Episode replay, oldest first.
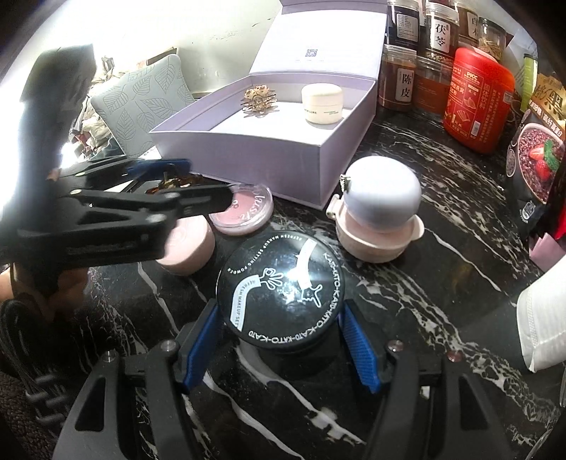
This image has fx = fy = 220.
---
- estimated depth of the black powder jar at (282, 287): 4.3 inches
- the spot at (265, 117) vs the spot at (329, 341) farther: the spot at (265, 117)
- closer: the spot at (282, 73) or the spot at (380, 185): the spot at (380, 185)
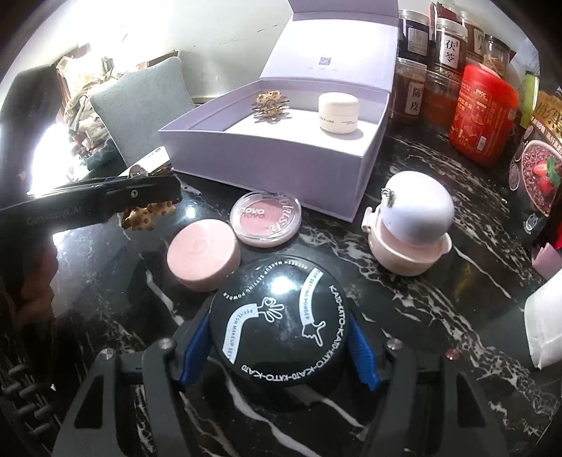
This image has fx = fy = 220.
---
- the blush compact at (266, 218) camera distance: 6.5 inches
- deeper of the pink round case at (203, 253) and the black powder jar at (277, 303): the pink round case
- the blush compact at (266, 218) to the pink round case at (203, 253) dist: 2.2 inches
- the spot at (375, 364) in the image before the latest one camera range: 2.6 inches
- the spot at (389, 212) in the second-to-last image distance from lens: 4.3 inches
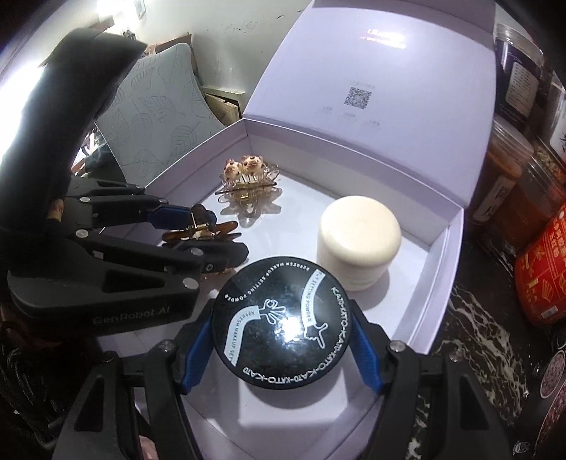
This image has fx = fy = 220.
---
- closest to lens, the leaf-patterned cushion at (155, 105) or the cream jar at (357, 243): the cream jar
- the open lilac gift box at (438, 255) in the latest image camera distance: 5.0 inches
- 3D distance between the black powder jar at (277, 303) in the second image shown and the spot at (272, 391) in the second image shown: 2.2 inches
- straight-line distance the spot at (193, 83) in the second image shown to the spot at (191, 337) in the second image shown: 48.3 inches
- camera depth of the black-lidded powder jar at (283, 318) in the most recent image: 3.8 inches
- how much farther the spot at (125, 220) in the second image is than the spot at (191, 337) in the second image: 2.2 inches
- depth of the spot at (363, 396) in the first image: 3.8 inches
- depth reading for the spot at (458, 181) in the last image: 4.5 inches
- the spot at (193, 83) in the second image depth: 32.9 inches
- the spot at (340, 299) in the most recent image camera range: 3.9 inches
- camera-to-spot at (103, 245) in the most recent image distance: 2.8 inches
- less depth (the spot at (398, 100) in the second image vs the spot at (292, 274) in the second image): the spot at (292, 274) in the second image
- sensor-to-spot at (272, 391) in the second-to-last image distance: 4.0 inches
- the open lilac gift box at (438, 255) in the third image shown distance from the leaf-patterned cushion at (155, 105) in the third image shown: 33.9 inches
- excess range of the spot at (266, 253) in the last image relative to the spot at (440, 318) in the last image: 3.7 inches
